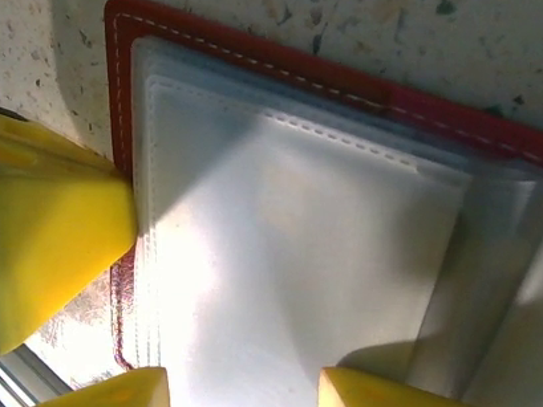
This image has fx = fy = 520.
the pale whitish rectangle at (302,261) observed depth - 8.5 centimeters
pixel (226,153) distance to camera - 8.7 centimeters
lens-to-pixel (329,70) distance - 7.7 centimeters
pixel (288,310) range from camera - 9.2 centimeters
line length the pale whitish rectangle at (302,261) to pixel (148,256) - 4.3 centimeters
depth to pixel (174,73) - 8.8 centimeters
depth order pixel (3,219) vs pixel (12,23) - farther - pixel (12,23)
